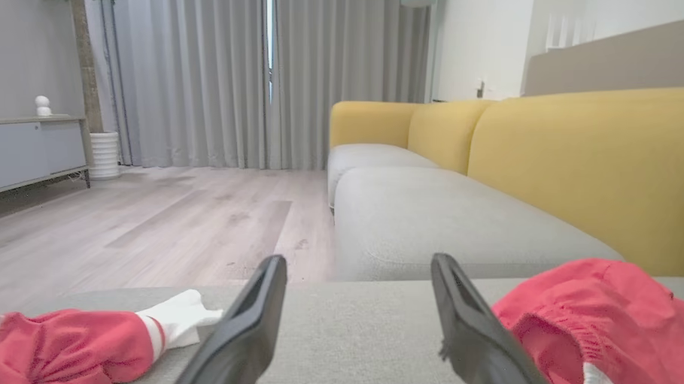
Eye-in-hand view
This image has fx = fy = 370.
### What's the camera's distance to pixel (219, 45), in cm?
In this image, the depth of pixel (219, 45) is roughly 355.9 centimetres.

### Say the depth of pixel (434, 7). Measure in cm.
The depth of pixel (434, 7) is 348.1 centimetres.

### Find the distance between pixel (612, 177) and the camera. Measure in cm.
Along the camera's viewing axis, pixel (612, 177) is 82.0 centimetres out.

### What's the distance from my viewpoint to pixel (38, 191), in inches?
From the viewpoint of this photo, pixel (38, 191) is 98.1 inches away.

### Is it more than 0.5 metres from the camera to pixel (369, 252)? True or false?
True.

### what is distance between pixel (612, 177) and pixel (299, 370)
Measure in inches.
The estimated distance from pixel (299, 370) to pixel (612, 177) is 34.0 inches.

